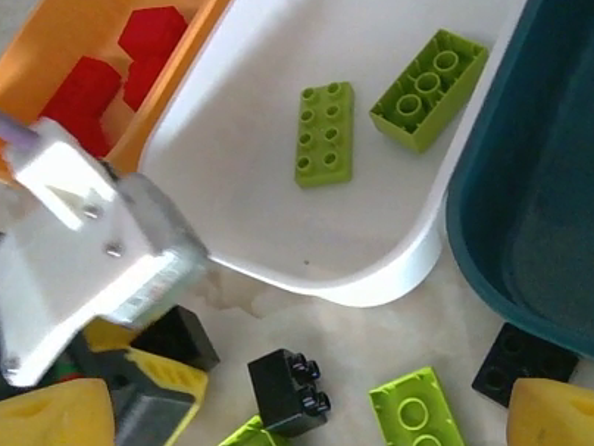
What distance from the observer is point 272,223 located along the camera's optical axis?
0.333 meters

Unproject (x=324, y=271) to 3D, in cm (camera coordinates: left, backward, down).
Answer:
(-1.5, -30.8, 2.5)

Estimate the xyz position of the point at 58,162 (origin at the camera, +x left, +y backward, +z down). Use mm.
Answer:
(72, -175, -18)

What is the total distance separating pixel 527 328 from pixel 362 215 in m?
0.128

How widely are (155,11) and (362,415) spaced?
12.09 inches

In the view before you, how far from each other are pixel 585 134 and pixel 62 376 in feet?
0.837

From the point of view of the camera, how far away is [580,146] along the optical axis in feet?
0.910

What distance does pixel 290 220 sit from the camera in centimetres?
32.9

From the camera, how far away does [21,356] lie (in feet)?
0.638

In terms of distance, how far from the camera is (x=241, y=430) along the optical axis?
26.8cm

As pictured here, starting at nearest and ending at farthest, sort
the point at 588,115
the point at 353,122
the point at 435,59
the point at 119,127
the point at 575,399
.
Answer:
the point at 575,399, the point at 588,115, the point at 435,59, the point at 353,122, the point at 119,127

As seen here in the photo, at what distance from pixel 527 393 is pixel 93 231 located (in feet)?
0.481

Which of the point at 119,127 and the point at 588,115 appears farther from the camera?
the point at 119,127

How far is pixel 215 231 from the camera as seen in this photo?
0.339 metres

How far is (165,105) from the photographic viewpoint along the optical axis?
333mm

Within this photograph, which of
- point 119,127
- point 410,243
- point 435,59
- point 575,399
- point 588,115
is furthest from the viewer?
point 119,127

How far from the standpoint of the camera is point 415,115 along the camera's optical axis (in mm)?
300

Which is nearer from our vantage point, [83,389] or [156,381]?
[83,389]

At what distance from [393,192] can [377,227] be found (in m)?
0.021

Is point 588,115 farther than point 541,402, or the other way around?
point 588,115

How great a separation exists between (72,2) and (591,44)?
36.1 centimetres

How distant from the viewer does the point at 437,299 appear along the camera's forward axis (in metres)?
0.280

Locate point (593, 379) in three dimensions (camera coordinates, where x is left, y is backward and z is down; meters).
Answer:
(-0.123, -0.241, 0.065)
